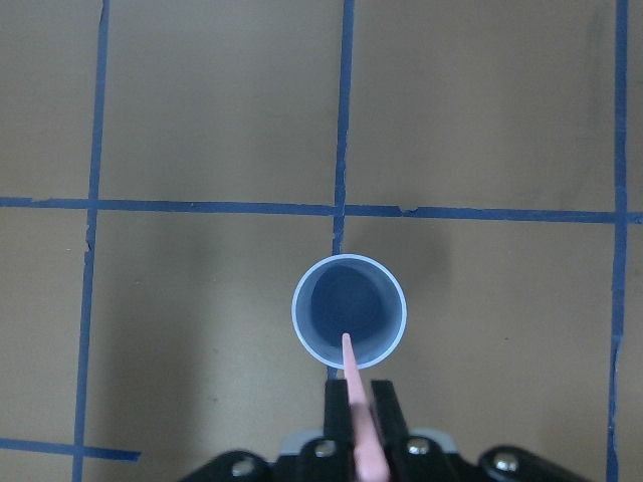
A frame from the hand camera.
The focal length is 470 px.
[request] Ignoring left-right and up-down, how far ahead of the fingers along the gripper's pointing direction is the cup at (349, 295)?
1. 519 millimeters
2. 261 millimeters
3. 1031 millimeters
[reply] 2
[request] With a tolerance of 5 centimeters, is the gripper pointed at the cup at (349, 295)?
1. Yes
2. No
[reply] 1
